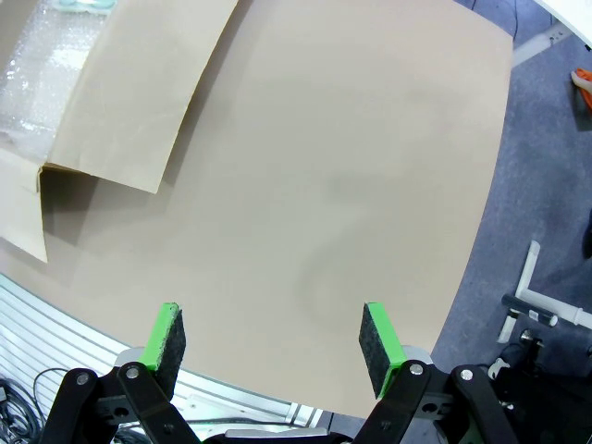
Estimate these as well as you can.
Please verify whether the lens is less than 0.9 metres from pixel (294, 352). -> yes
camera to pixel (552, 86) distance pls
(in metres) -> 1.29 metres
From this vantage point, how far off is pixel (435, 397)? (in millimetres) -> 85 millimetres
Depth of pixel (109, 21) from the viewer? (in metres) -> 0.26 metres
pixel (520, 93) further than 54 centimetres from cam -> yes
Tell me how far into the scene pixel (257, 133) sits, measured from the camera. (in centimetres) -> 37 centimetres
